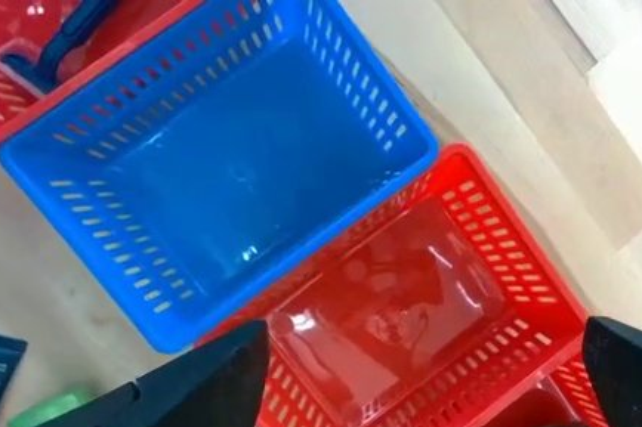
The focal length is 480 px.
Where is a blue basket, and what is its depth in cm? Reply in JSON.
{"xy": [209, 161], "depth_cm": 25.8}
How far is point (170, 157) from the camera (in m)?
0.255
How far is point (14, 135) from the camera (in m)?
0.194
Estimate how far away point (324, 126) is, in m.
0.263
